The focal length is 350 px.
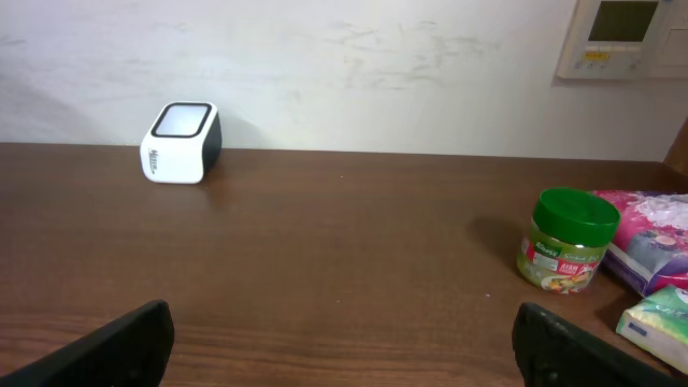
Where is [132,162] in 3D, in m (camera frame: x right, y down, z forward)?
(-0.341, -0.048, 0.567)

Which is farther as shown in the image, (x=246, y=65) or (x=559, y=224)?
(x=246, y=65)

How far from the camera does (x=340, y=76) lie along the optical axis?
0.57 m

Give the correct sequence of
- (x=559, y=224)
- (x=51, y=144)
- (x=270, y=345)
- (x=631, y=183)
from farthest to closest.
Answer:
(x=51, y=144), (x=631, y=183), (x=559, y=224), (x=270, y=345)

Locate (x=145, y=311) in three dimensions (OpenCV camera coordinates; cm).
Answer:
(-4.7, 2.9, 8.4)

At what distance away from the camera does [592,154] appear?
2.030ft

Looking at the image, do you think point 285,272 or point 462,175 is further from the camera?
point 462,175

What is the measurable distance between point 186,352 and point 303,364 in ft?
0.31

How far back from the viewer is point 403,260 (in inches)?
14.67

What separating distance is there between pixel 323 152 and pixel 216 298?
357 millimetres

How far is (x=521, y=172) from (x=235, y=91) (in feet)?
1.61

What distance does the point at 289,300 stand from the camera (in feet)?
1.05

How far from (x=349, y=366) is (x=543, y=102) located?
536 millimetres

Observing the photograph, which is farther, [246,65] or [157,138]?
[246,65]

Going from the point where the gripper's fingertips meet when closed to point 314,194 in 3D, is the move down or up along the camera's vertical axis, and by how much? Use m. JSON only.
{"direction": "up", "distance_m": 0.033}

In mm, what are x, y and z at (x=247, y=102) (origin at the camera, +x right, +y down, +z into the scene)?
(-158, -152, 591)

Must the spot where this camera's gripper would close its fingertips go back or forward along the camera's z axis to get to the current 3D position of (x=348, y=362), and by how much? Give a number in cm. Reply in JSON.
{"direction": "forward", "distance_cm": 17.2}

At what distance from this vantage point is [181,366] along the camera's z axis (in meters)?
0.26

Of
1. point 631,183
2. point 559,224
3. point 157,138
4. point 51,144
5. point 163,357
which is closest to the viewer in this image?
point 163,357

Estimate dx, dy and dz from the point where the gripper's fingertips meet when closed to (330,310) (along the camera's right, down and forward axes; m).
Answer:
(-0.009, 0.070, 0.217)

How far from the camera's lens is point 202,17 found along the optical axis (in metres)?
0.53

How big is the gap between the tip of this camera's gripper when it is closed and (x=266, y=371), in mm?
200

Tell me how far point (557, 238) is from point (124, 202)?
0.51m

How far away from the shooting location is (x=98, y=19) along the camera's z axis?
21.09 inches

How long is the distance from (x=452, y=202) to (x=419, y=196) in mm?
45

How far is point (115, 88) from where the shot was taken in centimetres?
58.6

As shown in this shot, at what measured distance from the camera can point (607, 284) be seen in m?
0.35
